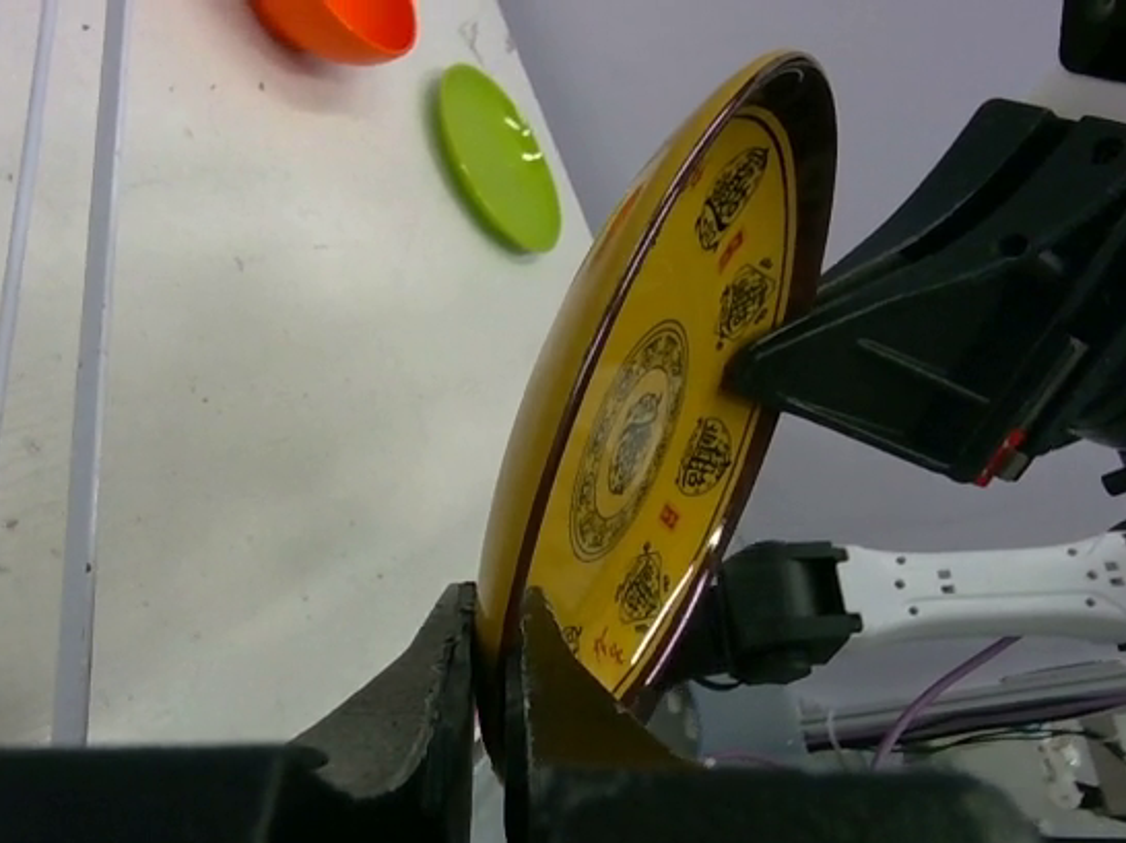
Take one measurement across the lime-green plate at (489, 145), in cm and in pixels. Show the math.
Real size ≈ 14.5 cm
Opposite edges: (448, 71), (545, 251)
Apparent size = √((545 − 448)² + (251 − 71)²) = 204 px
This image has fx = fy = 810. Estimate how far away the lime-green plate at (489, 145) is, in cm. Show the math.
Distance = focal length × real size ÷ apparent size = 810 × 14.5 ÷ 204 = 57.6 cm
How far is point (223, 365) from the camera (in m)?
0.353
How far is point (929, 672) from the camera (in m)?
0.823
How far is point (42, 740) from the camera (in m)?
0.250
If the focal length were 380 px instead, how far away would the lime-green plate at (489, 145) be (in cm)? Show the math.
Distance = focal length × real size ÷ apparent size = 380 × 14.5 ÷ 204 = 27.0 cm
